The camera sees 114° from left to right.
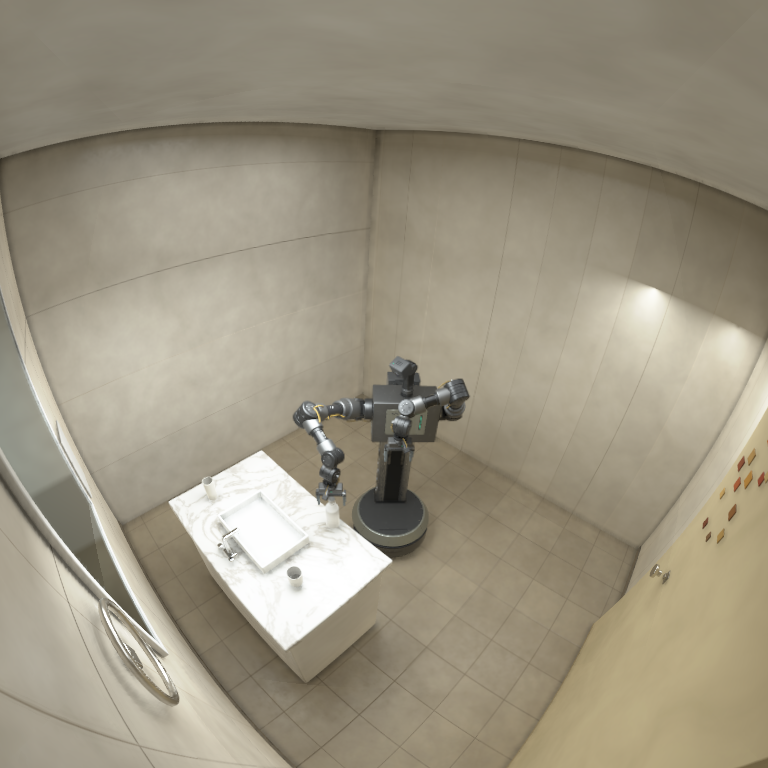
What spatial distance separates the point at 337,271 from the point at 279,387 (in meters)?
1.12

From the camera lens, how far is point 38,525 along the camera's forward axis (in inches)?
19.82

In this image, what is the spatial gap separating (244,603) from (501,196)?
282.8cm

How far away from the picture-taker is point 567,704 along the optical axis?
1.37 metres

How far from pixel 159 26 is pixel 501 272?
257.9cm

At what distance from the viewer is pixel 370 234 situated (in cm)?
331.6

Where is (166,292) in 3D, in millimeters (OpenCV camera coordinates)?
(-1384, -582, 2151)

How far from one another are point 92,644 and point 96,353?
2.04 metres

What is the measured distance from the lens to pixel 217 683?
1.59 m

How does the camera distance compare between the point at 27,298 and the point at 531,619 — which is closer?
the point at 27,298

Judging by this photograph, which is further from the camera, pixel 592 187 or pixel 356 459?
pixel 356 459

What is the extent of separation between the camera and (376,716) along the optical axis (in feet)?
5.25

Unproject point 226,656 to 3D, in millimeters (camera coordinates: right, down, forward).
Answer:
(-954, 1650, 1804)

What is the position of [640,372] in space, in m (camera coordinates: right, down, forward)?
(1.696, -0.076, 2.173)

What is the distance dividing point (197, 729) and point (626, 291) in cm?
285.7

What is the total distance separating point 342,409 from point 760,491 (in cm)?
184.6

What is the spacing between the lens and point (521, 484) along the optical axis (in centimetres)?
321.4

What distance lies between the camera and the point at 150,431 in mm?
2433

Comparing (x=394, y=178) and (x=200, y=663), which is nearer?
(x=200, y=663)

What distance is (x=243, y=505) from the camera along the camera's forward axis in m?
1.84

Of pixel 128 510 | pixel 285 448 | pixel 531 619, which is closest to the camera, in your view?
pixel 531 619

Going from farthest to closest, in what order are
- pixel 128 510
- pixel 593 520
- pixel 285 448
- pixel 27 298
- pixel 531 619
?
pixel 285 448
pixel 593 520
pixel 128 510
pixel 531 619
pixel 27 298

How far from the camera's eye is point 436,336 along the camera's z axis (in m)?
3.27
